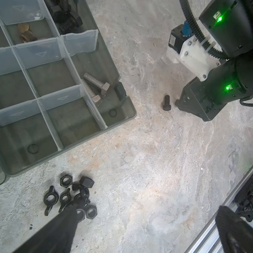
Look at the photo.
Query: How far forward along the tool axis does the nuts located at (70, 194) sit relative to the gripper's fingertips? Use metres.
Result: 0.12 m ahead.
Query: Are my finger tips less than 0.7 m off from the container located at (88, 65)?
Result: Yes
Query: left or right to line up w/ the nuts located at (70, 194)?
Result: The answer is left.
